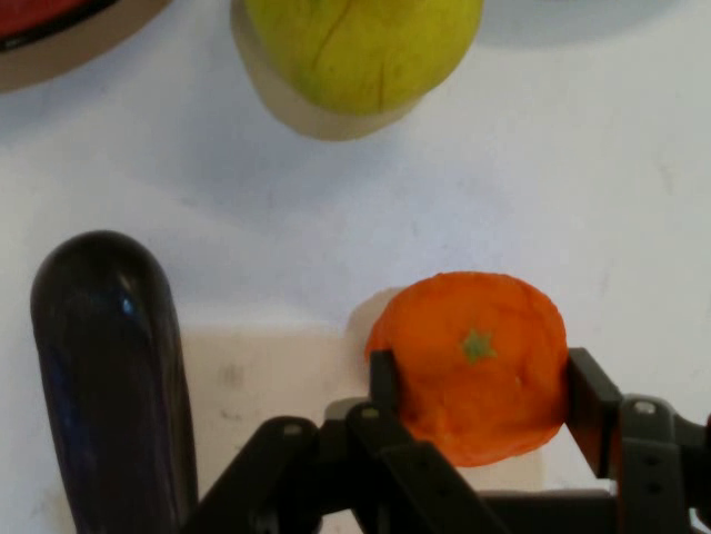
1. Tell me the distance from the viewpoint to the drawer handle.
Drawer handle not found.
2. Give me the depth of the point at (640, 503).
3.9 inches.
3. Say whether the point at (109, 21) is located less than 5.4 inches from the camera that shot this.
No.
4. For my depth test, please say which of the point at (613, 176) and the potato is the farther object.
Not in view.
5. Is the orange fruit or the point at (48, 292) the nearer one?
The orange fruit.
